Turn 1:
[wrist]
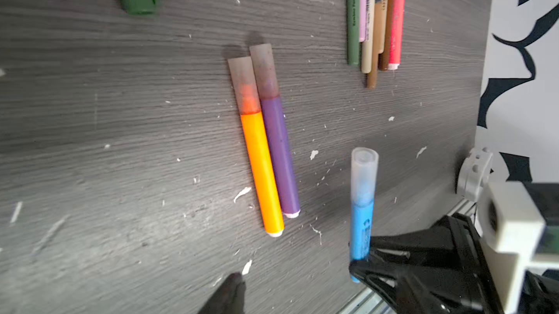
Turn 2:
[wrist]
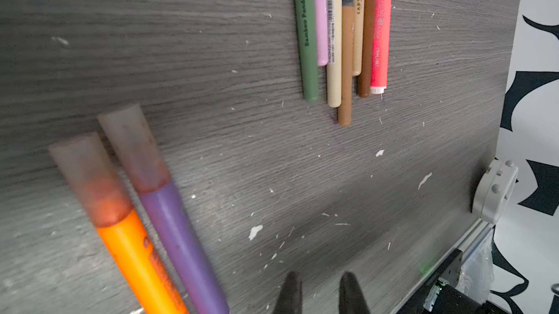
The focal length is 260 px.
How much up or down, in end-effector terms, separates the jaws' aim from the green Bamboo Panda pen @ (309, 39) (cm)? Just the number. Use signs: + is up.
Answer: 6.8
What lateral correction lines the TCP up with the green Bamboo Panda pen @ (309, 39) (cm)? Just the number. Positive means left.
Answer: 0.3
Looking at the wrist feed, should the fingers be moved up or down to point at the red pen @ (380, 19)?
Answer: up
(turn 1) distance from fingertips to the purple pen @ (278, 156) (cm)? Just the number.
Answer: 12.2
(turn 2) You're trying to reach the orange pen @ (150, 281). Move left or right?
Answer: left
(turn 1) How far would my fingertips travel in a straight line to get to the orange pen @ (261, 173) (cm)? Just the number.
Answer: 11.4
